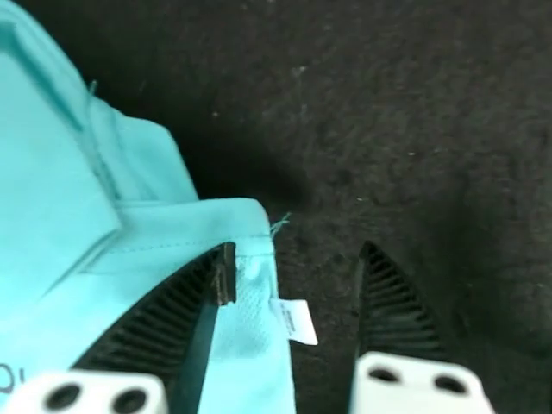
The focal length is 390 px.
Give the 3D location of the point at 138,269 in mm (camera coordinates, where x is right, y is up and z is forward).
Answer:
(-48, -22, 138)

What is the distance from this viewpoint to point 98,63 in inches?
6.11

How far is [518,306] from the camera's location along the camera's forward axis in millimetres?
165

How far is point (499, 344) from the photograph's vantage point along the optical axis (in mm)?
170

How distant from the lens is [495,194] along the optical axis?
154mm

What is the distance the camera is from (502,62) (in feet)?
0.466

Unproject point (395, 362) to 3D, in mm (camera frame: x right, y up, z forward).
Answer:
(24, -31, 77)

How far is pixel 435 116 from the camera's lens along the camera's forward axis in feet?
0.489

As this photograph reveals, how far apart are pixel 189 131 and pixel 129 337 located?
0.306ft

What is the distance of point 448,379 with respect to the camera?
0.074 meters

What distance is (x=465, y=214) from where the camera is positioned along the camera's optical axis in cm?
15.7

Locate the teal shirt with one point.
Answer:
[95,251]

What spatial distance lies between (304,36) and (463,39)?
58mm

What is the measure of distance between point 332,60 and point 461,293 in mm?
110

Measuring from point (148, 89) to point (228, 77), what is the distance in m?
0.033
